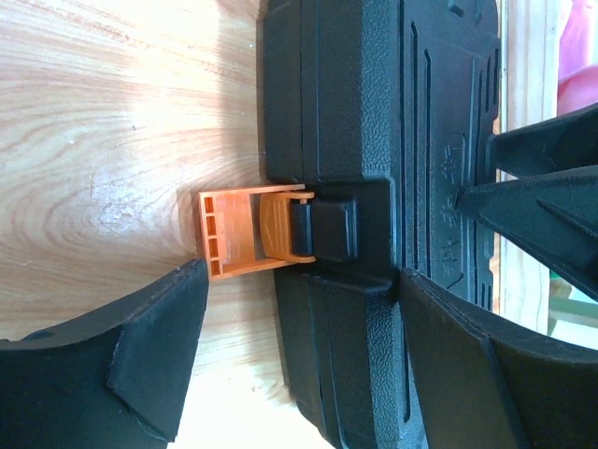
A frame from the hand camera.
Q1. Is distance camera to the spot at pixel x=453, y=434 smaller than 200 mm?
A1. yes

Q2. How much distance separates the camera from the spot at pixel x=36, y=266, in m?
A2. 0.114 m

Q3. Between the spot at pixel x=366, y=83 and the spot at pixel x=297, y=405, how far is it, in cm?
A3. 16.2 cm

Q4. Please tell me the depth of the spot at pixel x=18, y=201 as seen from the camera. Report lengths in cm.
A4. 11.0 cm

